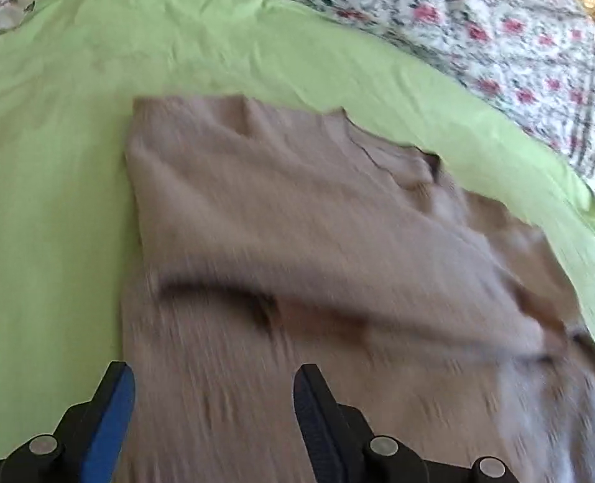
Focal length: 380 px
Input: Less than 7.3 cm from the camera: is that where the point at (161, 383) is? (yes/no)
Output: No.
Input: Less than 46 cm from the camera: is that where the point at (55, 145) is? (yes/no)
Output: Yes.
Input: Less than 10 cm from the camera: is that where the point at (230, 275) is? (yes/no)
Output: No.
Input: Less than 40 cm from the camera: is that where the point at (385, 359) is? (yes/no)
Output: Yes.
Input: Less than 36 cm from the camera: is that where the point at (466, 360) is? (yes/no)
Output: Yes.
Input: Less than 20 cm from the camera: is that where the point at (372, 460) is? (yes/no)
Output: Yes.
